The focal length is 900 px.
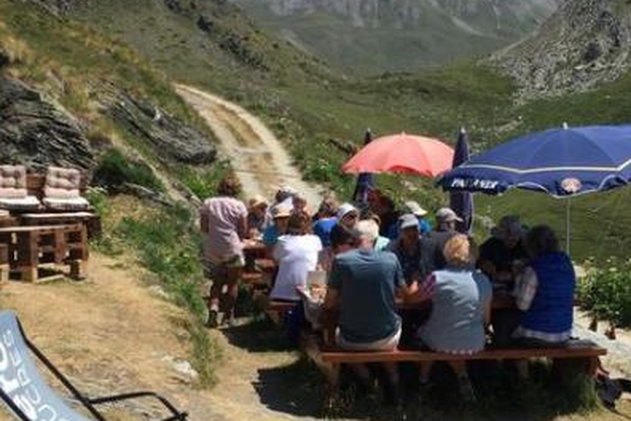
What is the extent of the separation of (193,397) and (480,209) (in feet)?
99.1

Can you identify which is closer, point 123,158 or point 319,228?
point 319,228

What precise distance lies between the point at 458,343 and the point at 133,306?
4.41 meters

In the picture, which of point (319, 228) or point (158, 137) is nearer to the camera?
point (319, 228)

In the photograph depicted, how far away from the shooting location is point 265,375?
33.8ft

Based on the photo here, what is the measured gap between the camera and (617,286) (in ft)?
55.0

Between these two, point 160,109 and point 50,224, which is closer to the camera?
point 50,224

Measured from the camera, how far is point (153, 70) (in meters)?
36.5

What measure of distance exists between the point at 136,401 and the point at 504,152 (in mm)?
5230

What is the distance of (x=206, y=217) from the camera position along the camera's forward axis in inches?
477

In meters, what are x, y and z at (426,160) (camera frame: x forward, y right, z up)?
(14.09, 1.73, 0.78)

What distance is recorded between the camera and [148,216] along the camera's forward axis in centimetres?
1775

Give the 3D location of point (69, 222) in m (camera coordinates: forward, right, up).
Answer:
(13.33, -3.62, -0.18)

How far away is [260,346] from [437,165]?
4433 mm

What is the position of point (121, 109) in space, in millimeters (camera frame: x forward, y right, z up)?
(25173, -5344, 2785)

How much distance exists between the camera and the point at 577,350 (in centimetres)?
938

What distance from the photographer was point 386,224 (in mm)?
13622

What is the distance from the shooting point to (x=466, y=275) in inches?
356

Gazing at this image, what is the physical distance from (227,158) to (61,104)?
32.7 ft

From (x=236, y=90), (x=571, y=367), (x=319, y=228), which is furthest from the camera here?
(x=236, y=90)

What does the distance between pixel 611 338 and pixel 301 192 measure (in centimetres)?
1418

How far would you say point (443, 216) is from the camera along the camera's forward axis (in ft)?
35.1

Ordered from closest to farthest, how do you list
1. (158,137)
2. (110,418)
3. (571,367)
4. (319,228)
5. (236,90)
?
(110,418)
(571,367)
(319,228)
(158,137)
(236,90)
